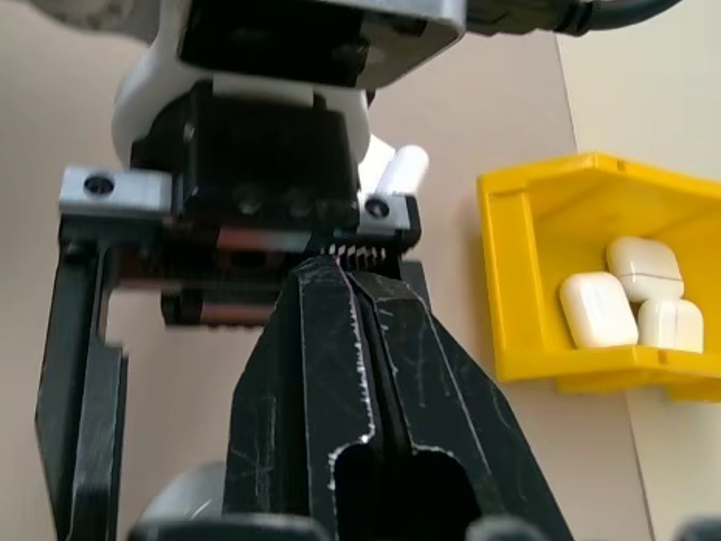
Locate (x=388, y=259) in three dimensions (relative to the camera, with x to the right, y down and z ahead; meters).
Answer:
(0.006, -0.002, 0.140)

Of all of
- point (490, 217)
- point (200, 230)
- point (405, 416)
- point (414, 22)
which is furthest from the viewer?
point (490, 217)

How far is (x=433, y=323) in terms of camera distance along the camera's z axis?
75mm

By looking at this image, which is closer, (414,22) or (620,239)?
(414,22)

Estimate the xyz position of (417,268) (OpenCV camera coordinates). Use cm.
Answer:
(1.3, 0.0, 14.5)

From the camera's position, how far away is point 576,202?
14.18 inches

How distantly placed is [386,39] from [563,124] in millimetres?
352

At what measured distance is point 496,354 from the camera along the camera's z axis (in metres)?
0.32

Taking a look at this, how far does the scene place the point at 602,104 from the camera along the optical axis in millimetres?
445

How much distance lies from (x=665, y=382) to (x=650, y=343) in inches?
0.93

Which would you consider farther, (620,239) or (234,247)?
(620,239)

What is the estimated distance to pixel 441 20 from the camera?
8.8cm

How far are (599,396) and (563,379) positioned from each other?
30mm

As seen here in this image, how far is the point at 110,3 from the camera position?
0.478ft

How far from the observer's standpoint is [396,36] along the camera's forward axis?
95 millimetres

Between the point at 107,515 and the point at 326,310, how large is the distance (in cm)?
6.1

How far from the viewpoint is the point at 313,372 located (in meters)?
0.07

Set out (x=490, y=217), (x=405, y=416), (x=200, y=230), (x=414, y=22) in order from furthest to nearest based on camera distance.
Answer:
(x=490, y=217) → (x=200, y=230) → (x=414, y=22) → (x=405, y=416)

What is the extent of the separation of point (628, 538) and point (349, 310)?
32.7cm

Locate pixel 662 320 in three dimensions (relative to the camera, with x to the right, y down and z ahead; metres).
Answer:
(0.169, 0.028, 0.364)

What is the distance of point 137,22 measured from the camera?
15.1 centimetres

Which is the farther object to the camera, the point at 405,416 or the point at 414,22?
the point at 414,22

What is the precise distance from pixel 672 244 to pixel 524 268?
0.15 meters
